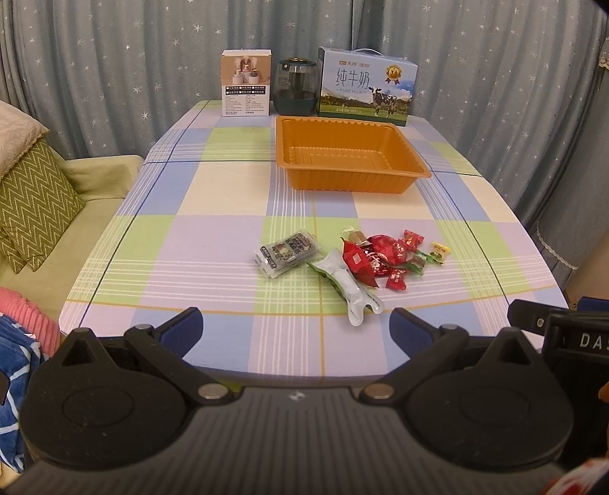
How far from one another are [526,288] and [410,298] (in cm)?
24.1

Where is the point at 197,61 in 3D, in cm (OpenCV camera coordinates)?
(-34.8, -63.3, 81.2)

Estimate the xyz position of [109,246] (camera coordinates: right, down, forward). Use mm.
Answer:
(-290, 8, 374)

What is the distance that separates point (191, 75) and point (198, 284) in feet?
2.843

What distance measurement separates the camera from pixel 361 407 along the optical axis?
55mm

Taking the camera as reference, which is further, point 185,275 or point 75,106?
point 75,106

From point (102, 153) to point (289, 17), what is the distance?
0.960 metres

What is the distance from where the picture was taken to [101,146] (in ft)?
3.252

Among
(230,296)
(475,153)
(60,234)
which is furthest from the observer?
(475,153)

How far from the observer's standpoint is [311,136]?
1.960 feet

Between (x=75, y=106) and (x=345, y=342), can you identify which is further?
(x=75, y=106)

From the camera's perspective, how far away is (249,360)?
0.918 ft

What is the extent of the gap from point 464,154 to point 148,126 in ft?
4.568

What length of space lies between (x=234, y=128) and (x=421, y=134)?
1.792 ft

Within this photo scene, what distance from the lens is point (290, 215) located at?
45.1cm

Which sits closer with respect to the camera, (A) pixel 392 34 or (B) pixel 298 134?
(B) pixel 298 134

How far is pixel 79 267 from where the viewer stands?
2.336 ft

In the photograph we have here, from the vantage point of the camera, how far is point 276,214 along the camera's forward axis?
451 mm

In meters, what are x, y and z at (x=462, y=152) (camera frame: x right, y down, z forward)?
(0.766, -0.409, 1.102)

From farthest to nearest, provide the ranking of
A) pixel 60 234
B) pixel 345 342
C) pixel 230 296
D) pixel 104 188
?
pixel 104 188, pixel 60 234, pixel 230 296, pixel 345 342

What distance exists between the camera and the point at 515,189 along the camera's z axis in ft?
3.591

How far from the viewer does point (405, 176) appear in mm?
469

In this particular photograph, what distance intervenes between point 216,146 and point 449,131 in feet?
3.070
